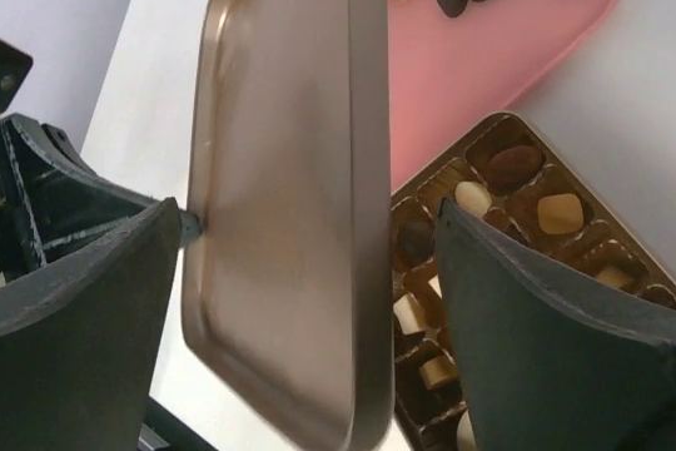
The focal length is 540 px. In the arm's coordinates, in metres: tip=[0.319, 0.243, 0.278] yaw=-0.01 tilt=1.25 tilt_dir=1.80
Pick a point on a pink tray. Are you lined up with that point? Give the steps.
Pink tray: pixel (515, 38)
Where the gripper would land if lowered vertically: (331, 217)
Gap right in the picture: about -0.002 m
Gap up in the picture: about 0.171 m
Picture right, in the arm's axes = (cos(yaw), sin(yaw)) = (cos(-0.01), sin(-0.01)) = (1.000, -0.010)
Picture up, in the arm's axes = (-sin(yaw), cos(yaw)) = (0.010, 1.000)
Move = gap right * picture right + gap up * picture up = -0.002 * (1.000, -0.010) + 0.171 * (0.010, 1.000) = (0.000, 0.171) m
New position = tip + move = (0.319, 0.243) + (0.000, 0.171) = (0.319, 0.414) m
Length of the move = sqrt(0.000^2 + 0.171^2) = 0.171 m
Lined up (within 0.02 m)? 0.171 >= 0.02, so no
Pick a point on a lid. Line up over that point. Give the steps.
Lid: pixel (296, 138)
Where the gripper would land if lowered vertically: (331, 217)
Gap right in the picture: about -0.024 m
Gap up in the picture: about 0.033 m
Picture right, in the arm's axes = (cos(yaw), sin(yaw)) = (cos(-0.01), sin(-0.01)) = (1.000, -0.010)
Picture up, in the arm's axes = (-sin(yaw), cos(yaw)) = (0.010, 1.000)
Move = gap right * picture right + gap up * picture up = -0.024 * (1.000, -0.010) + 0.033 * (0.010, 1.000) = (-0.024, 0.033) m
New position = tip + move = (0.319, 0.243) + (-0.024, 0.033) = (0.295, 0.276) m
Length of the move = sqrt((-0.024)^2 + 0.033^2) = 0.041 m
Lined up before moving (within 0.02 m)? 0.041 >= 0.02, so no
